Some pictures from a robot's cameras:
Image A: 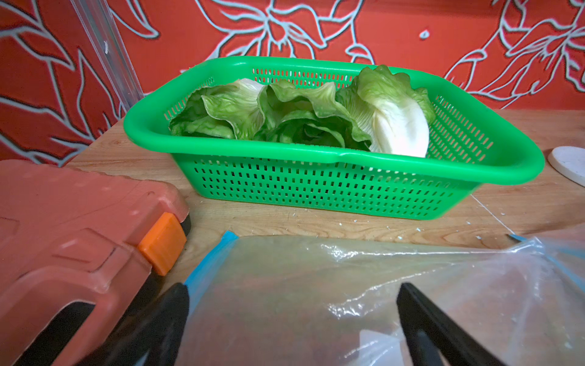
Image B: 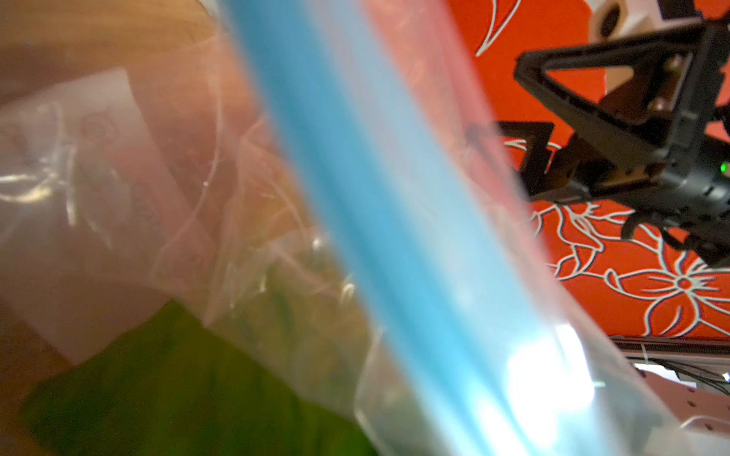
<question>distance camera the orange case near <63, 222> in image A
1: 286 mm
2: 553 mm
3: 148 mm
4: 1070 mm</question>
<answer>3</answer>
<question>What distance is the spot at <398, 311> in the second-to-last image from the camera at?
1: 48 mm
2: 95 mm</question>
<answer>2</answer>
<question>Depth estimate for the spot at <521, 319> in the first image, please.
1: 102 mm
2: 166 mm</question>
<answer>2</answer>
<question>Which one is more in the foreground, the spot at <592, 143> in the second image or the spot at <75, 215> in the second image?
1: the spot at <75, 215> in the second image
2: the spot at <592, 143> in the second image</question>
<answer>1</answer>
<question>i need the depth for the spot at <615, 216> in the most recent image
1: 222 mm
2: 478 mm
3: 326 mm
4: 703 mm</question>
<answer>2</answer>
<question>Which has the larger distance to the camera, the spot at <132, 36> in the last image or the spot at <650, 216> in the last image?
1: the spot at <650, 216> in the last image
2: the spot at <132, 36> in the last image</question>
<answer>1</answer>
